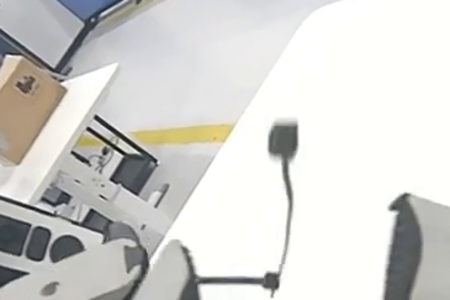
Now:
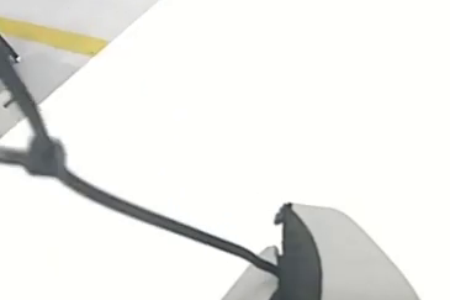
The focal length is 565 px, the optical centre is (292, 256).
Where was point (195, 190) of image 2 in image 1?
[318, 251]
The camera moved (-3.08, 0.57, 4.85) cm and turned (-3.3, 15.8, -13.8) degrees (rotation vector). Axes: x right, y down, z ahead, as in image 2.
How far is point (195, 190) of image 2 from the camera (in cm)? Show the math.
In image 1: (318, 251)
Lens distortion: small
With the camera's turn undone = (318, 251) rotated by (3.3, -15.8, 13.8) degrees = (166, 205)
Disparity in x = 166 − 195 = -29 px
Pixels from centre = 166 − 292 = -126 px
Depth = (focal length × move right − pixels from centre × move ahead) ÷ disparity = (565 × (-3.08) − (-126) × 4.85) ÷ (-29) = (-1740.2 − (-611.1)) ÷ (-29) = -1129.1 ÷ (-29) = 38.9 cm
